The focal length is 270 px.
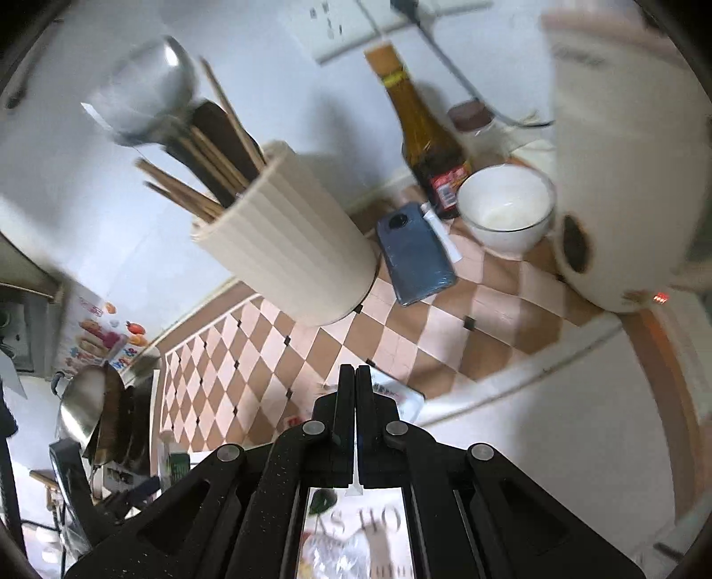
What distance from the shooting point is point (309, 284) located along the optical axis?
0.284m

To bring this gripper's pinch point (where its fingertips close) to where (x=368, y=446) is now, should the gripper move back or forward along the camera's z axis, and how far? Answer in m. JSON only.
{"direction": "back", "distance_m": 0.053}

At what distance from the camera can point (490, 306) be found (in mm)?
244

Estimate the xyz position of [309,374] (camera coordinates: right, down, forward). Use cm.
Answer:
(-5.5, 8.6, 31.9)

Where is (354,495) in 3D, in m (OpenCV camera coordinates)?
(0.000, 0.187, 0.218)

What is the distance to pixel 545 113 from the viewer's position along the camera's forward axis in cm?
29.1

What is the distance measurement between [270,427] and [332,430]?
27.3cm

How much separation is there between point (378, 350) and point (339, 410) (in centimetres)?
19.9

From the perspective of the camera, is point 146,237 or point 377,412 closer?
point 377,412

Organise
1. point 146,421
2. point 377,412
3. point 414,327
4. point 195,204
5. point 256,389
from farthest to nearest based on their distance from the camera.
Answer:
point 146,421
point 256,389
point 414,327
point 195,204
point 377,412

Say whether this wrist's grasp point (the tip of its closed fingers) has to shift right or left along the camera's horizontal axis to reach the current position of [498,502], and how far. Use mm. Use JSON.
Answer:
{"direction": "right", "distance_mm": 34}

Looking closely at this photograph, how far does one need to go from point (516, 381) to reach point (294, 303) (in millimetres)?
240

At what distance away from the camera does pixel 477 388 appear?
21.6 cm

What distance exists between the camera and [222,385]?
0.394 meters

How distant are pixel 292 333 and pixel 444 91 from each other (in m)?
0.408

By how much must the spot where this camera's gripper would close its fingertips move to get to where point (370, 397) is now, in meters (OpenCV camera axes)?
(0.005, -0.001, -0.032)

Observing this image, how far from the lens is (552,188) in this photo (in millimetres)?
199

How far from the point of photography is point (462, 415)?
0.211 meters

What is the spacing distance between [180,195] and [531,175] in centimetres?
33.7

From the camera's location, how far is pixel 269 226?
0.228 metres

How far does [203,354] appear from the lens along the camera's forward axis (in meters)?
0.465

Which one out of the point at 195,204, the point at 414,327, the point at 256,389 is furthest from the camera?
the point at 256,389

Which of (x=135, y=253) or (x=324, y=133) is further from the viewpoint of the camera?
(x=135, y=253)

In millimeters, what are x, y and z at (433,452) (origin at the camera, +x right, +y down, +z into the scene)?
(22, 42, 66)

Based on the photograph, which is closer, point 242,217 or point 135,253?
point 242,217

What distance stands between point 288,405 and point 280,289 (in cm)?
14.2

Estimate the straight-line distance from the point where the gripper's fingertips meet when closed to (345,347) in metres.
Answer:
0.182
